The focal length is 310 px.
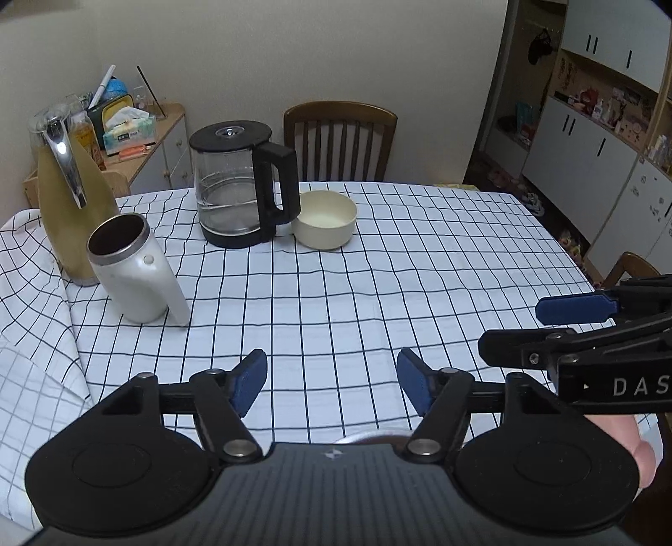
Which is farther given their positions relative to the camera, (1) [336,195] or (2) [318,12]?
(2) [318,12]

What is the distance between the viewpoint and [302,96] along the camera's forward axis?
1.056 m

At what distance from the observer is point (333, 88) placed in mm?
1049

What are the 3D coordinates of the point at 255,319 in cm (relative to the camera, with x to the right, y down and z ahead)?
(-10.2, 5.1, 40.8)

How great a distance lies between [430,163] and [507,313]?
43.54 inches

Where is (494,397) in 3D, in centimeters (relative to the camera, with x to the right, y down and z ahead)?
(5.2, 3.7, 8.7)

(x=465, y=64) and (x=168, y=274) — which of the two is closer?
(x=168, y=274)

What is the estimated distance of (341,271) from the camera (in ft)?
1.598

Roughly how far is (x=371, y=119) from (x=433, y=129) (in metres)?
0.318

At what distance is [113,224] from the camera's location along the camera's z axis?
1.091ft

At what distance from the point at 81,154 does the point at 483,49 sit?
142.9 centimetres

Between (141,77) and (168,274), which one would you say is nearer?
(168,274)

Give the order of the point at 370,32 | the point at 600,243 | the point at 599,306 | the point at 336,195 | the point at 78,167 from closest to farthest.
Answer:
1. the point at 599,306
2. the point at 78,167
3. the point at 336,195
4. the point at 370,32
5. the point at 600,243

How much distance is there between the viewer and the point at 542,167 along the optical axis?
6.823 feet

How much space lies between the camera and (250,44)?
86.3 centimetres

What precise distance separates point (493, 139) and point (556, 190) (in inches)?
39.88

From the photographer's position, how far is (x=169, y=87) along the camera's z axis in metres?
0.901

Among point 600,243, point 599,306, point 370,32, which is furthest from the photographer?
point 600,243

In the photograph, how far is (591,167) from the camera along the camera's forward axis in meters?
1.574

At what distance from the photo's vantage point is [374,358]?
1.262 feet

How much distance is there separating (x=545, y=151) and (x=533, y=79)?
929mm

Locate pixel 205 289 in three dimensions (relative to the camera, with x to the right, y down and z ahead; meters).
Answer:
(-0.186, 0.012, 0.435)

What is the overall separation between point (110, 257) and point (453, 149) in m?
1.439
